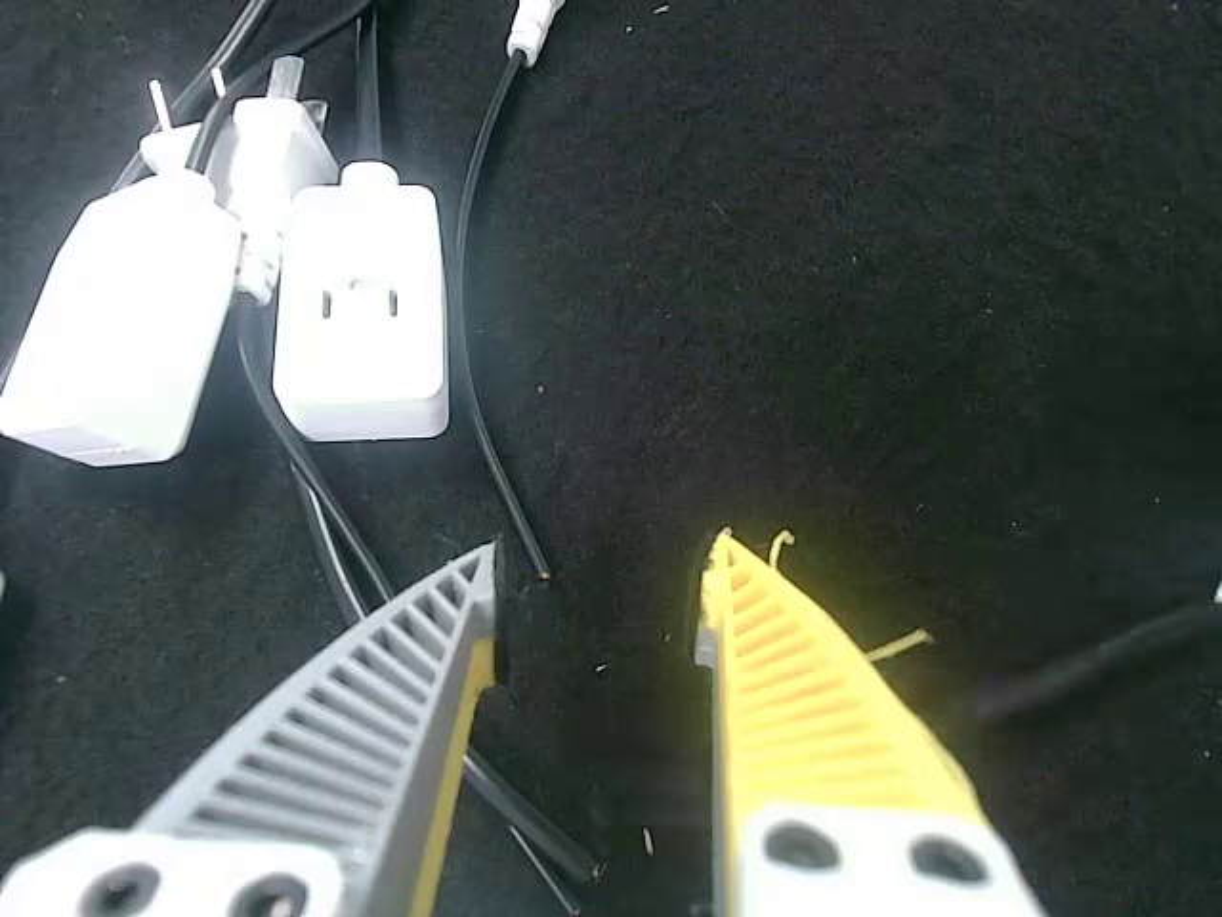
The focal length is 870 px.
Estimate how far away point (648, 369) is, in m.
0.191
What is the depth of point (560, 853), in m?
0.150
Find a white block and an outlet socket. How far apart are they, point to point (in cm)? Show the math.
White block: at (125, 325), depth ≈ 15.3 cm
Outlet socket: at (361, 308), depth ≈ 16.3 cm
Offset in the image plane ≈ 3.9 cm
Depth offset = 16.3 - 15.3 = 1.0 cm
Distance = √(offset in the image plane² + depth offset²) = √(3.9² + 1.0²) = 4.0 cm
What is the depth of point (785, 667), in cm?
10.6
